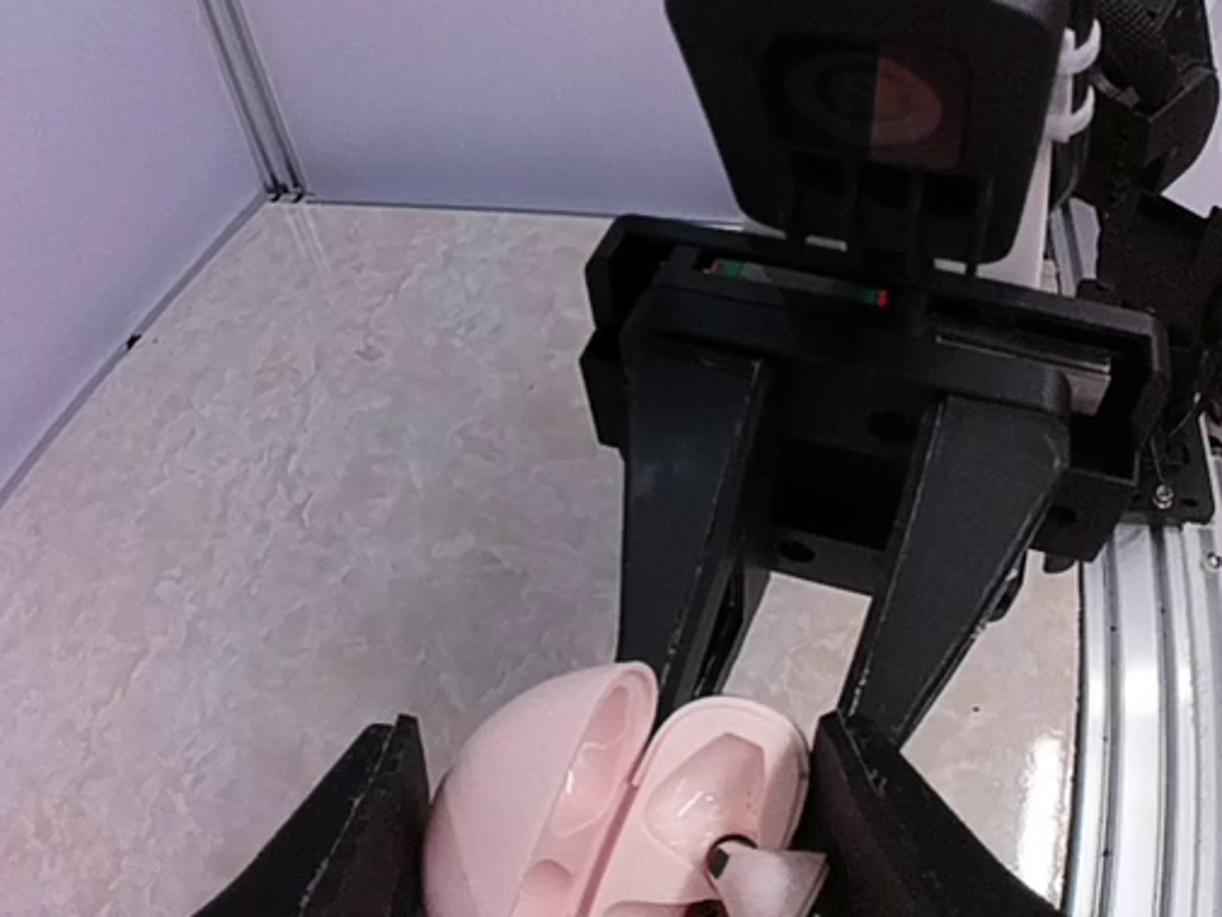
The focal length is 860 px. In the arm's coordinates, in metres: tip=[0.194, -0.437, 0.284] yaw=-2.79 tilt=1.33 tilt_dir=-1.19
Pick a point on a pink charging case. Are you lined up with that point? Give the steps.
Pink charging case: at (562, 819)
Where the gripper would land if lowered vertically: (615, 760)
Error right in the image: about -0.004 m
Error up in the image: about -0.010 m
Image right, in the arm's axes = (cos(yaw), sin(yaw)) = (cos(-2.79), sin(-2.79)) = (-0.939, -0.344)
Image up, in the arm's axes = (-sin(yaw), cos(yaw)) = (0.344, -0.939)
Move = error right * image right + error up * image up = -0.004 * (-0.939, -0.344) + (-0.010) * (0.344, -0.939) = (0.000, 0.011) m
Target = tip + move = (0.194, -0.437) + (0.000, 0.011) = (0.194, -0.426) m
Distance to move = sqrt(0.000^2 + 0.011^2) = 0.011 m
Lined up (within 0.02 m)? 0.011 < 0.02, so yes
